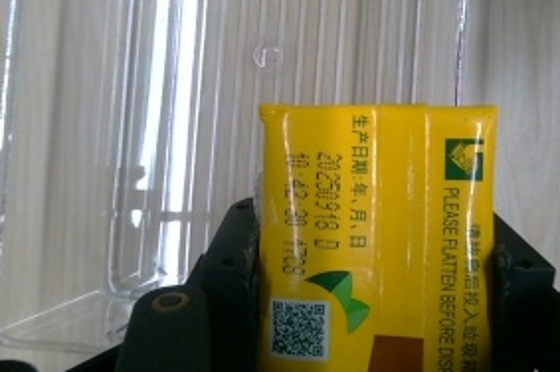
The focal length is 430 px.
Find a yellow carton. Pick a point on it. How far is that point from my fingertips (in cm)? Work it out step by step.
Where the fingertips would meet: pixel (355, 230), depth ≈ 11.4 cm
Yellow carton: pixel (378, 208), depth ≈ 7.8 cm
Forward = object depth − fingertip depth = 7.8 − 11.4 = -3.6 cm
Right of the fingertips ≈ 0.1 cm
Down from the fingertips ≈ -0.6 cm
Straight-line distance = √(forward² + right² + down²) = √((-3.6)² + 0.1² + (-0.6)²) = 3.7 cm
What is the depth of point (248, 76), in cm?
22.3
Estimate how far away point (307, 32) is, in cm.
22.3
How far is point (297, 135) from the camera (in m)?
0.08
